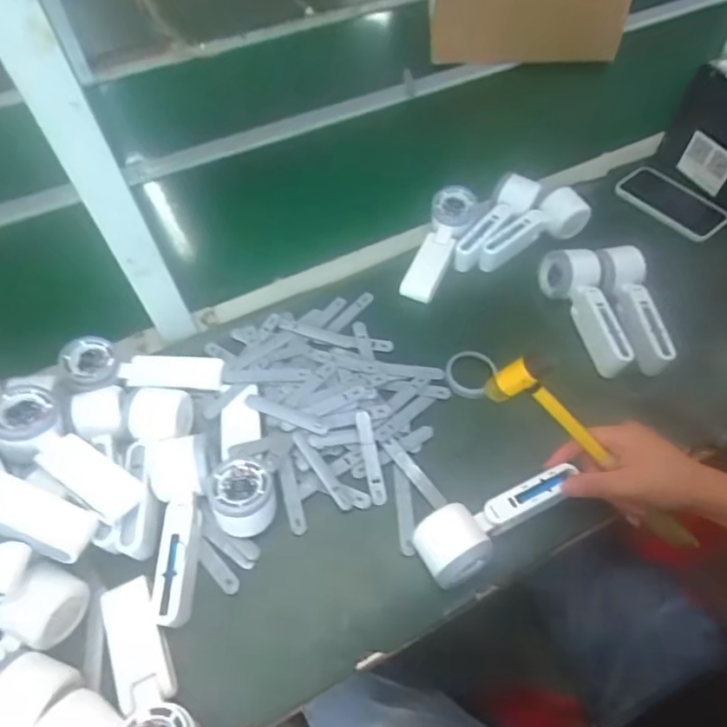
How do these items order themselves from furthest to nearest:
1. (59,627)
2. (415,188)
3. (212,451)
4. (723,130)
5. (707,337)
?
(415,188), (723,130), (707,337), (212,451), (59,627)

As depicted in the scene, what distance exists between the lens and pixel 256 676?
1.452 feet

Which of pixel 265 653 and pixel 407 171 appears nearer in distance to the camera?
pixel 265 653

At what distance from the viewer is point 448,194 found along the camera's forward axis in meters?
0.699

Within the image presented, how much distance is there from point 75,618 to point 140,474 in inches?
5.00

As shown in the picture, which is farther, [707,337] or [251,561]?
[707,337]

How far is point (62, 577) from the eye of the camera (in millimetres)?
455

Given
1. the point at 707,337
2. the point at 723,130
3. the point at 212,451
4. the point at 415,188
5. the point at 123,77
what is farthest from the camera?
the point at 415,188

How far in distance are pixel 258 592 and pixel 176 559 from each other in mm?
78

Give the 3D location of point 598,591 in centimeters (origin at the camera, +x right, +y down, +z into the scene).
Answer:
(28.2, 27.3, 64.2)

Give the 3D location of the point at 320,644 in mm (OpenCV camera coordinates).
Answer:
(-37, 241, 460)

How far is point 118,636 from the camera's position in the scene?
44.3 centimetres

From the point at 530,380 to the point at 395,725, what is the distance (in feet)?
1.280

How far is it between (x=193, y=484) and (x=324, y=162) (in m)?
0.731

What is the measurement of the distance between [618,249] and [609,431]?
27.0cm

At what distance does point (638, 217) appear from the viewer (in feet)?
2.493

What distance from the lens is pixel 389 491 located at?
52.9 centimetres

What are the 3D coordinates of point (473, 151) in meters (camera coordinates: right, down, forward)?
(0.244, -0.472, 1.190)

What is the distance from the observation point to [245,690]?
1.429ft

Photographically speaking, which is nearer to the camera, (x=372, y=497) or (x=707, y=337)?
(x=372, y=497)

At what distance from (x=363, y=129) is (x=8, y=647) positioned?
0.912 m

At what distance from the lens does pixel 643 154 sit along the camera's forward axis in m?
0.831

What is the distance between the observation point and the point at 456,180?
4.180 ft
